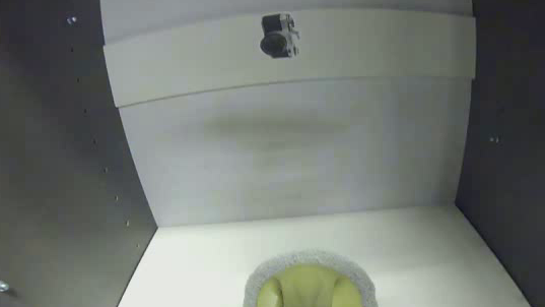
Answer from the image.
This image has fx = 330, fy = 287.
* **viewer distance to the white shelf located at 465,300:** 19.8 cm.
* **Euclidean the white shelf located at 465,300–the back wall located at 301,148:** 21.0 cm.
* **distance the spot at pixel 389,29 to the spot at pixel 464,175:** 18.6 cm.
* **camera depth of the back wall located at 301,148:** 31.5 cm.
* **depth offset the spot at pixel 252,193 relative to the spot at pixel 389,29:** 7.1 cm.
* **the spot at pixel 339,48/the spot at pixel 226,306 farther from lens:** The spot at pixel 339,48.
